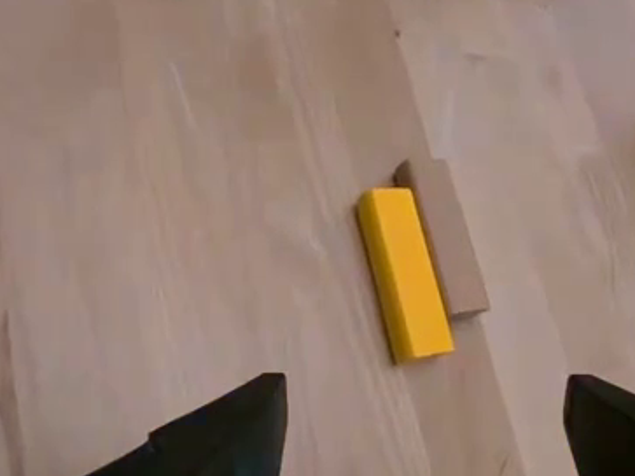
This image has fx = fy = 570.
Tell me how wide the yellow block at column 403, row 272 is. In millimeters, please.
27 mm

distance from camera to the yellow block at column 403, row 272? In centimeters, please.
23.8 cm

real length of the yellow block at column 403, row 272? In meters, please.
0.075 m

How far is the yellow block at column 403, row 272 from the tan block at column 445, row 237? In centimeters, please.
3.1 cm

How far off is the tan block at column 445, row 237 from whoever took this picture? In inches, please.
10.1 in

